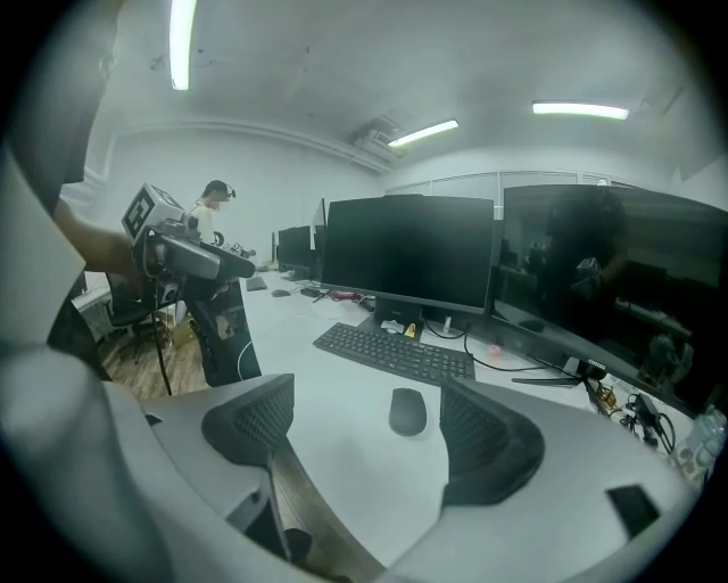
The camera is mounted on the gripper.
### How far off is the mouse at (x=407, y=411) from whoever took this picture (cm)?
25.4cm

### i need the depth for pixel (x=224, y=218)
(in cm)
205.8cm

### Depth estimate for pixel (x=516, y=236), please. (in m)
0.333m

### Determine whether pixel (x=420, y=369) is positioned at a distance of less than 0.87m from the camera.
Yes

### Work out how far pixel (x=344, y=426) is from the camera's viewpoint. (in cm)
24.0cm

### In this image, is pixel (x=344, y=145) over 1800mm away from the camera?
Yes

